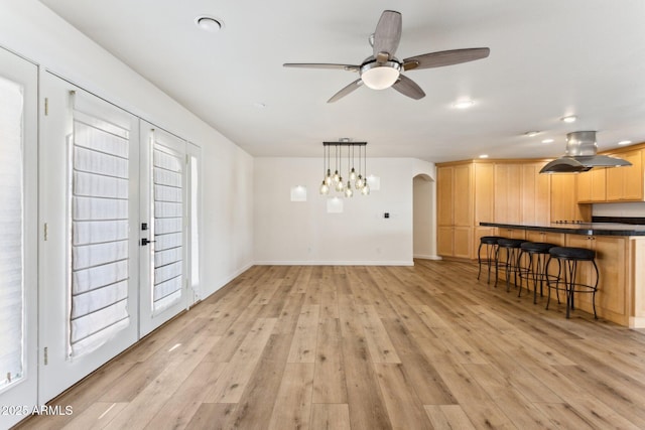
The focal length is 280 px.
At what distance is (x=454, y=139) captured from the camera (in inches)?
202

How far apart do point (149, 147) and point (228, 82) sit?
106 centimetres

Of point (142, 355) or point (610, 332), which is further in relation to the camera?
point (610, 332)

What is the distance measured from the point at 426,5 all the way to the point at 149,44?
2.10 m

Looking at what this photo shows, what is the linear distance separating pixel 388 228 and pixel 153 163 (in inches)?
207

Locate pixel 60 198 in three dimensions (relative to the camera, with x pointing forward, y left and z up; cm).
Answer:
(193, 182, 11)

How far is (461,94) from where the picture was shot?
10.3 ft

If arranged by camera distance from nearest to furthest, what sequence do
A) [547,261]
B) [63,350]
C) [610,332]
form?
1. [63,350]
2. [610,332]
3. [547,261]

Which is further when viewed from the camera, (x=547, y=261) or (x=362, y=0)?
(x=547, y=261)

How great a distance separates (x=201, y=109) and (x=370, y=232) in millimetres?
4598

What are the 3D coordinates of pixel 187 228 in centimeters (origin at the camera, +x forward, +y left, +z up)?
(367, 178, -17)

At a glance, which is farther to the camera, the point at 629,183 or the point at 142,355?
the point at 629,183

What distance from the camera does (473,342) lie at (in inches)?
107

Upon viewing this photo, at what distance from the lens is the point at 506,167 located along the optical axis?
683 cm

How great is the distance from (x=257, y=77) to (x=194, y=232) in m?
2.25

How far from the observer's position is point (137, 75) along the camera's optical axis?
2.69 metres

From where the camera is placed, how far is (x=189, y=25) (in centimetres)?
198

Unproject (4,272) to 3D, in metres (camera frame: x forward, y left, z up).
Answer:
(1.58, 1.81, -0.33)

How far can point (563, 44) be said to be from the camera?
218 cm

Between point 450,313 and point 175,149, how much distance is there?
3975mm

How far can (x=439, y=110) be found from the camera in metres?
3.64

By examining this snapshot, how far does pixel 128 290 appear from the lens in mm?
2559

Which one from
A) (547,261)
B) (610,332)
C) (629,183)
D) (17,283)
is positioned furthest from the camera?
(629,183)
